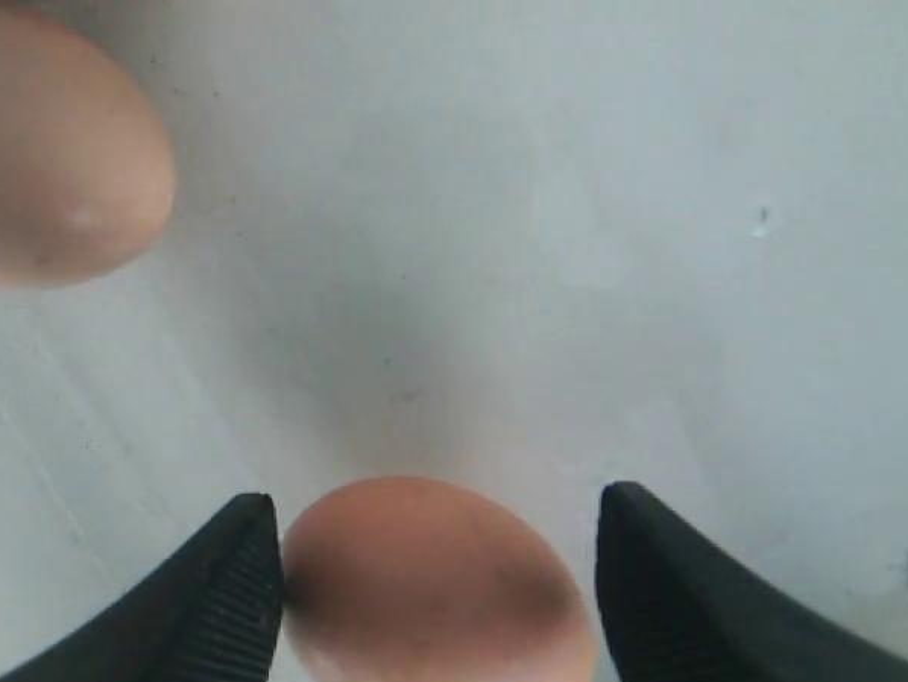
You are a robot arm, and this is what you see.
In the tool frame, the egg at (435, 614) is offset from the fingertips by 0.0 in left, 0.2 in down and 0.4 in back.
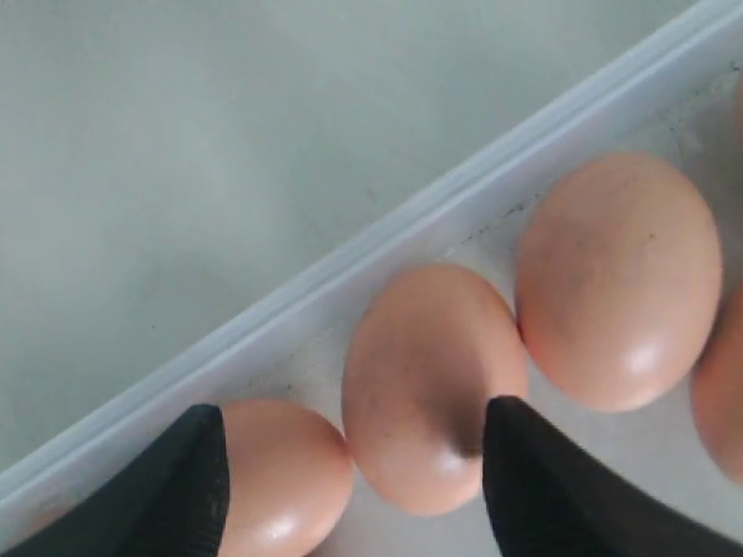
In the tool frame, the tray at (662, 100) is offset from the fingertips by 3.2 in right, 2.3 in up and 2.6 in forward.
